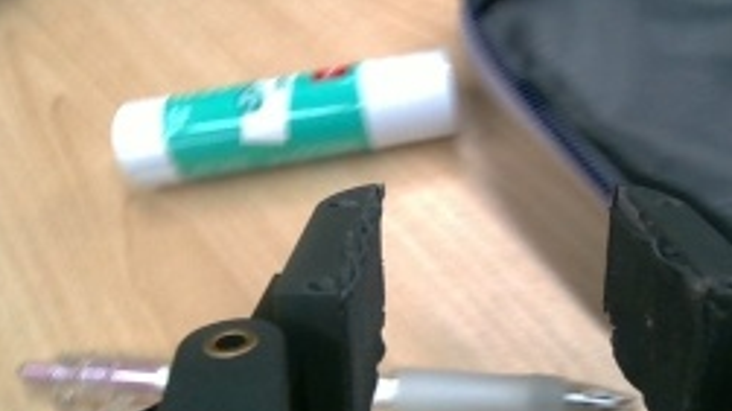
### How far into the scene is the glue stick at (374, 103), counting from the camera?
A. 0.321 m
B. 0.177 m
B

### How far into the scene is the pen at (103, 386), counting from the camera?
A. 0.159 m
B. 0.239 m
A

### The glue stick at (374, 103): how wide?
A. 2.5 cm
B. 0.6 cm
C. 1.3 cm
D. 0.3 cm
A

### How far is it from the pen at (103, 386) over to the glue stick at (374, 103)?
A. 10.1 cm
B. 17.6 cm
A

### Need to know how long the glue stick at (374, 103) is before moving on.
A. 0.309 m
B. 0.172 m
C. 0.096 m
C

